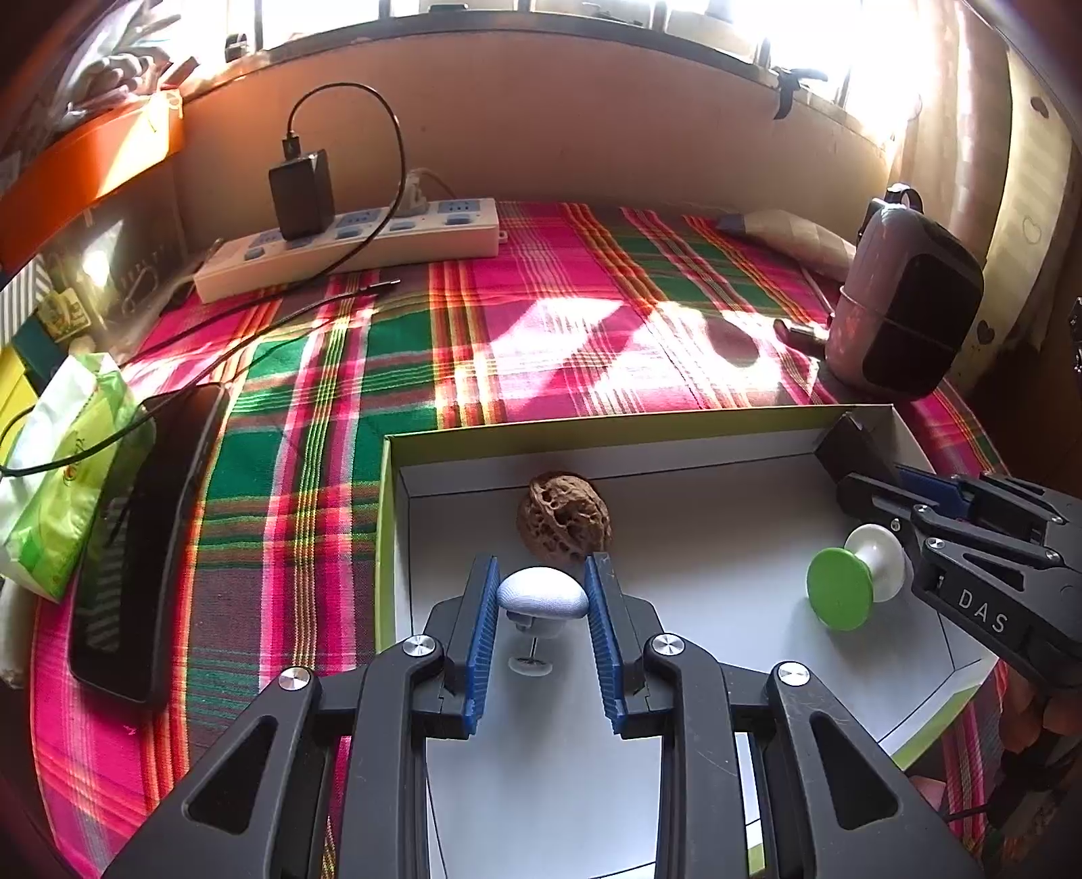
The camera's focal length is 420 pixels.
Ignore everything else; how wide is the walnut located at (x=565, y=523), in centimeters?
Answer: Around 2.8 centimeters
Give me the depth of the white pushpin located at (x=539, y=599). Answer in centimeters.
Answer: Around 10.6 centimeters
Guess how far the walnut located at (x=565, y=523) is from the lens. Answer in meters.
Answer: Around 0.123 meters
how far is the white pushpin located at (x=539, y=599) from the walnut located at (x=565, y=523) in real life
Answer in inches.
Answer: Around 1.0 inches
